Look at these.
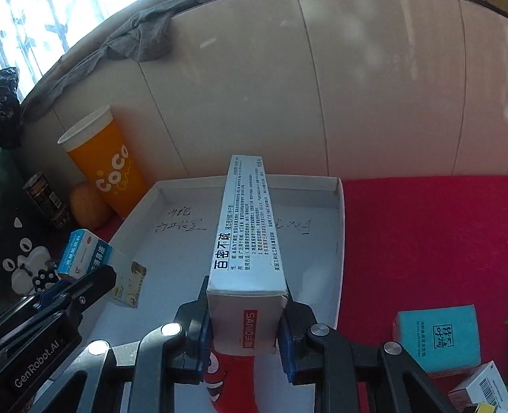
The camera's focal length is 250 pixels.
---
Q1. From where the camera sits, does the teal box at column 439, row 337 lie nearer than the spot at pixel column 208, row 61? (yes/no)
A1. yes

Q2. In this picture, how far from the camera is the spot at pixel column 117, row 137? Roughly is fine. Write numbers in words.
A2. eleven inches

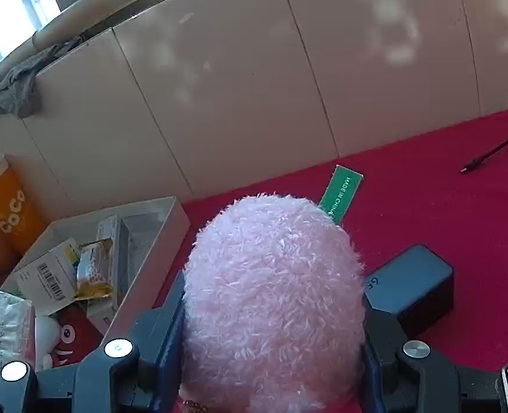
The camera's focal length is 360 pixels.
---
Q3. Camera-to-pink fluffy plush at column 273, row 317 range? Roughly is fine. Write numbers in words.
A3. three inches

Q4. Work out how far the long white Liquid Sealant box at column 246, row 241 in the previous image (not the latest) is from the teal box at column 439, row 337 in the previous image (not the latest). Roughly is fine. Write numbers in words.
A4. six inches

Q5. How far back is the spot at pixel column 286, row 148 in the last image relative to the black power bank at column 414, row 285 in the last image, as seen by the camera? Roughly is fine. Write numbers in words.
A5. nine inches

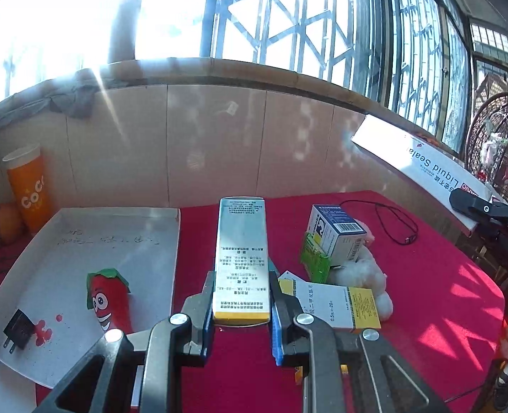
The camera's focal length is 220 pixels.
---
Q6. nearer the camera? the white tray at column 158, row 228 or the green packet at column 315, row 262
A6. the green packet

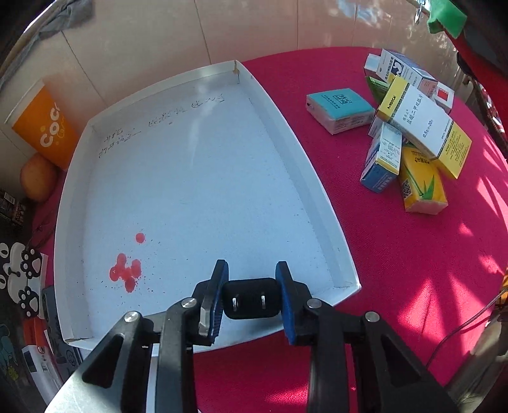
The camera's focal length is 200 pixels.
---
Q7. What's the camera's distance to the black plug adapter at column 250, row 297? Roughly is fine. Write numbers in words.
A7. four inches

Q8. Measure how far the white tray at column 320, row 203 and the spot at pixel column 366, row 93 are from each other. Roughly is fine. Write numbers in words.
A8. ten inches

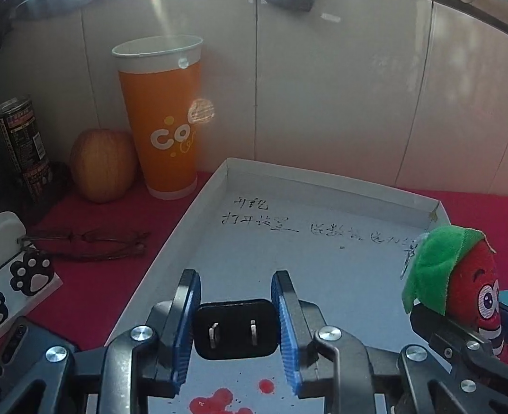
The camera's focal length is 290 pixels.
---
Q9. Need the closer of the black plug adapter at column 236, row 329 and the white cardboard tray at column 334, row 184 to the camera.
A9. the black plug adapter

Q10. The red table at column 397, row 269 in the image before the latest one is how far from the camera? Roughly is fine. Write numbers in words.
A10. five inches

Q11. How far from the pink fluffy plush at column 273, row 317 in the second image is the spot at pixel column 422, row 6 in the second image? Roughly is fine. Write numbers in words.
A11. fifteen inches

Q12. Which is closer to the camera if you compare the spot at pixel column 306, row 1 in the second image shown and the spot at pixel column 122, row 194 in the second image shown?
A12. the spot at pixel column 306, row 1 in the second image shown

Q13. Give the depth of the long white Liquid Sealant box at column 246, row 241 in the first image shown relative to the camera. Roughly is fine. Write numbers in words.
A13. four inches

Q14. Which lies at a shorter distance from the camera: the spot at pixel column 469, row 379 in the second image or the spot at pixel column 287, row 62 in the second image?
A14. the spot at pixel column 469, row 379 in the second image

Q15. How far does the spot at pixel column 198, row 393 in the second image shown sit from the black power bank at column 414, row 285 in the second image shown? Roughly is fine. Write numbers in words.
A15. seven inches

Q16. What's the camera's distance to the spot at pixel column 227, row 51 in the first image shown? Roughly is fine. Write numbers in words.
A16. nine inches

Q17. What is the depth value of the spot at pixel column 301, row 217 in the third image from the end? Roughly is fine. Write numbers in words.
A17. eighteen inches

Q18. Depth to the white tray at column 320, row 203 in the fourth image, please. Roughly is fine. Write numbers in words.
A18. five inches

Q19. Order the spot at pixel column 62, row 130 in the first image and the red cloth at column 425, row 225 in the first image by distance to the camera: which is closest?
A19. the red cloth at column 425, row 225 in the first image

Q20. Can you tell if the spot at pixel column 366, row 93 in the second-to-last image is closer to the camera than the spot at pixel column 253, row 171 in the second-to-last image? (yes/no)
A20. no

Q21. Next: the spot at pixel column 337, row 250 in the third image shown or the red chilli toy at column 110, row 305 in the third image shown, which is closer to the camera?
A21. the red chilli toy at column 110, row 305 in the third image shown

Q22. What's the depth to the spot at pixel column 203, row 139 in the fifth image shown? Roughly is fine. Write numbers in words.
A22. thirteen inches

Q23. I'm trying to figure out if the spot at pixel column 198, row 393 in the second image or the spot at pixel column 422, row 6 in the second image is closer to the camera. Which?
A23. the spot at pixel column 198, row 393 in the second image

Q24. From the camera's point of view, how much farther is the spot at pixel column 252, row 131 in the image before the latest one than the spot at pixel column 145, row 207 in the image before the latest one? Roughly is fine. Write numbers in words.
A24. one inch

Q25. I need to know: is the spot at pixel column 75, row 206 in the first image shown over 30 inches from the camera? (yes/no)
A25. no

